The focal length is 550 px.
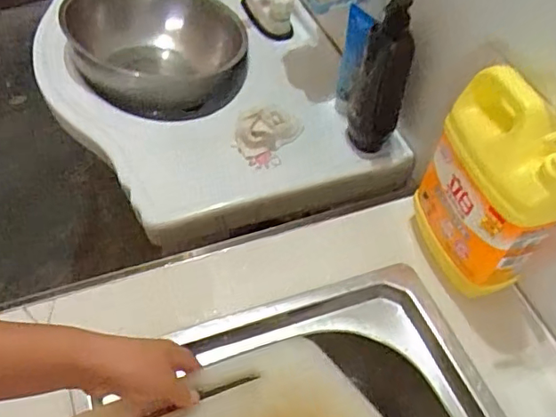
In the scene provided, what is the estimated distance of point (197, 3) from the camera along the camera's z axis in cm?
98.5

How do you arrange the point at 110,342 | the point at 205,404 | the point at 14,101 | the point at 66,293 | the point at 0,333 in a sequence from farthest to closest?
the point at 14,101
the point at 66,293
the point at 205,404
the point at 110,342
the point at 0,333

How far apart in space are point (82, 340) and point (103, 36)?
0.76 metres

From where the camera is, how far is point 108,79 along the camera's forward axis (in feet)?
2.80

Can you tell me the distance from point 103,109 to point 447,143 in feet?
1.75

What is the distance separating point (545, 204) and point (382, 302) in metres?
0.21

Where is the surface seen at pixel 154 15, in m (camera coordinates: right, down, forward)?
(-0.226, -0.351, 1.005)

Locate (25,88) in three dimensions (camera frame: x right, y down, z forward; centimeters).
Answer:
(-97.4, -46.4, 207.2)

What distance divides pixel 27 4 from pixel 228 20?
4.992 ft

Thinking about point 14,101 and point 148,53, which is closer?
point 148,53

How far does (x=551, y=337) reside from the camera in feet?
1.99

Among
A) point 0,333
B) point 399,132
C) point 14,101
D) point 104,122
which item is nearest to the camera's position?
point 0,333

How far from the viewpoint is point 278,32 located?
0.97 metres

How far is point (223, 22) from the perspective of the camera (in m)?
0.98

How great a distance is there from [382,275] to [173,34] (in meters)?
0.63

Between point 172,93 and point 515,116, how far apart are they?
1.723 ft

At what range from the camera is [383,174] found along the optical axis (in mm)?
791

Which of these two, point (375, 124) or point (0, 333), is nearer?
point (0, 333)

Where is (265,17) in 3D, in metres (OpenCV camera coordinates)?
(-0.023, -0.322, 0.948)

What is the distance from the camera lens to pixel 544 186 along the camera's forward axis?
0.49 metres

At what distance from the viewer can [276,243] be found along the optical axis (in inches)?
26.30

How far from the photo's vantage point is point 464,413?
22.34 inches

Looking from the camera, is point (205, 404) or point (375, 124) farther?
point (375, 124)
